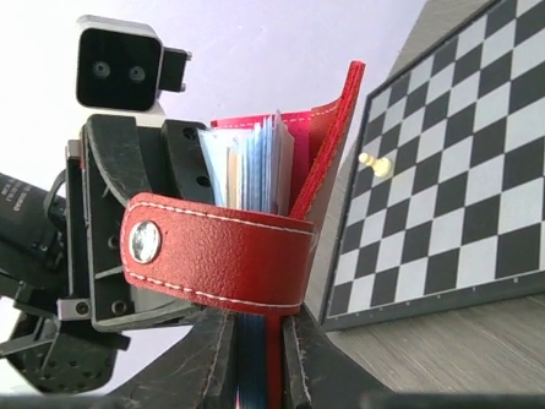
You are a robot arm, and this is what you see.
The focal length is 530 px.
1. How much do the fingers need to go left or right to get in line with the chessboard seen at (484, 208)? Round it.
right by 0.16m
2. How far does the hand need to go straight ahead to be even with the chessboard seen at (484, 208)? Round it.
approximately 0.20m
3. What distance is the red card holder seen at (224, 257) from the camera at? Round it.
approximately 0.11m
